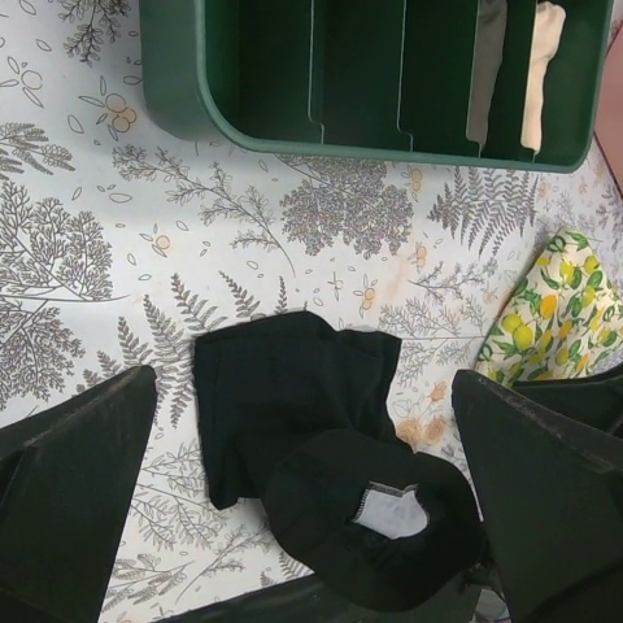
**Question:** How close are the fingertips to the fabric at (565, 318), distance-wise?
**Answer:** around 0.438 meters

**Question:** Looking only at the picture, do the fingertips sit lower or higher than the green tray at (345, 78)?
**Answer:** lower

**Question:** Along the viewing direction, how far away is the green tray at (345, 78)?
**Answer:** around 0.292 meters

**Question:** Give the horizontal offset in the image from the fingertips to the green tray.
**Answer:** right: 0.022 meters

